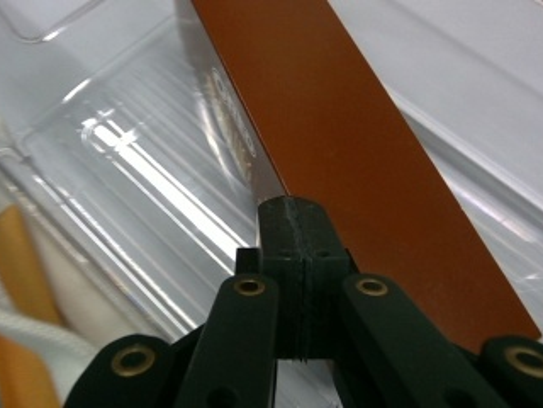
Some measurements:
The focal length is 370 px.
### Which is more close to camera, the spot at x=341, y=206 or the spot at x=136, y=164?
1) the spot at x=341, y=206
2) the spot at x=136, y=164
1)

### Estimate depth: the spot at x=423, y=24.
1) 21.5 cm
2) 40.6 cm
1)

### depth from camera for the spot at x=338, y=153
1) 22.0 cm
2) 10.7 cm
2)

### The spot at x=136, y=164 to the spot at x=341, y=206, how far?
1) 20.8 cm
2) 11.2 cm
2)

### I need the depth offset of the spot at x=199, y=90 relative to the spot at x=43, y=225, please.
1) 11.5 cm
2) 1.6 cm
3) 3.1 cm
4) 6.0 cm
3)

### What's the camera depth reading for the spot at x=27, y=286?
1) 23.9 cm
2) 14.0 cm
3) 4.8 cm
4) 8.2 cm
2)

### How far is it from the spot at x=43, y=225 over to the spot at x=199, y=90?
1) 9.7 cm
2) 19.2 cm
1)

